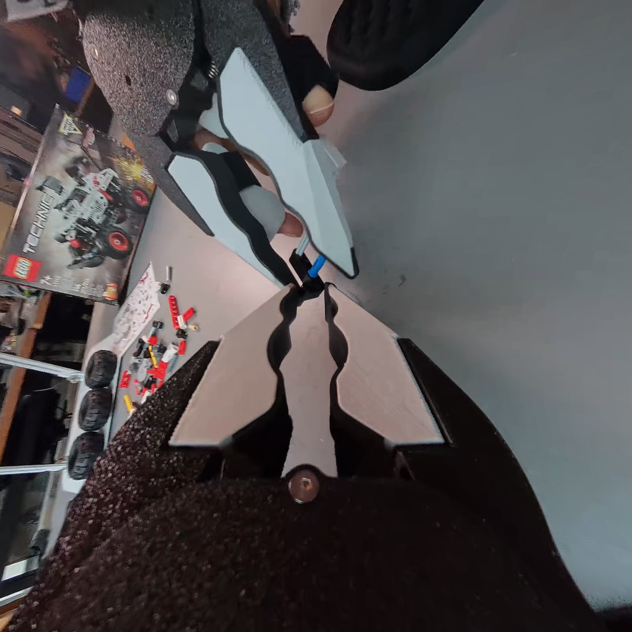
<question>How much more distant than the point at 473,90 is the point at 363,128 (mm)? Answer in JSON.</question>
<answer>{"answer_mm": 47}</answer>
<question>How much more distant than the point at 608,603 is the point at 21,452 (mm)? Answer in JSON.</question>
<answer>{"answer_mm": 1110}</answer>
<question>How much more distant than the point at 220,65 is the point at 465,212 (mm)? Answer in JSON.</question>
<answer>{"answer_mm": 40}</answer>
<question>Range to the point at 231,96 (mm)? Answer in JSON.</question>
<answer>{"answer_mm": 109}</answer>
